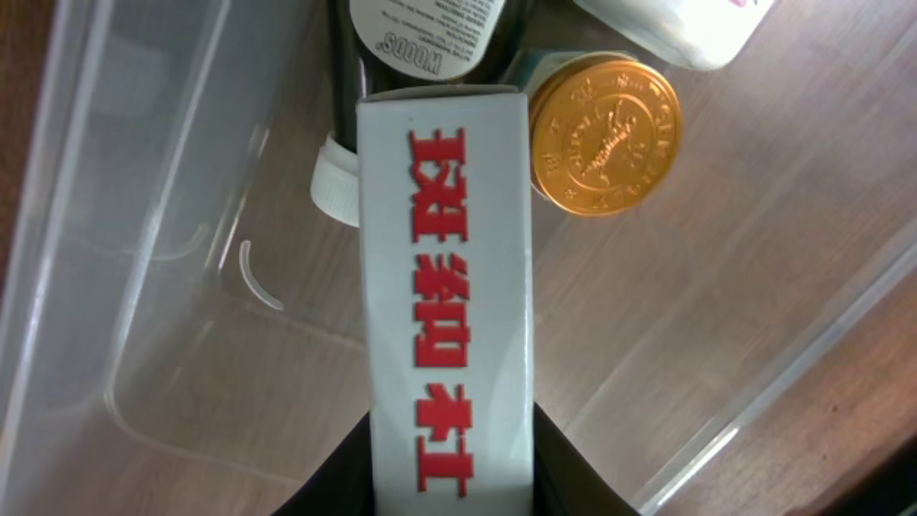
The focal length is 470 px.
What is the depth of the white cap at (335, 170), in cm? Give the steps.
Real span ~ 2.2 cm
Edges: (334, 217), (336, 142)
Span in the image = sqrt((336 - 334)**2 + (217 - 142)**2) = 75 px
Depth = focal length * real span / span in the image = 470 * 2.2 / 75 = 13.8 cm
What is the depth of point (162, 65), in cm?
14.4
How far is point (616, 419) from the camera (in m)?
0.239
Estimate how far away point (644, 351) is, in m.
0.220
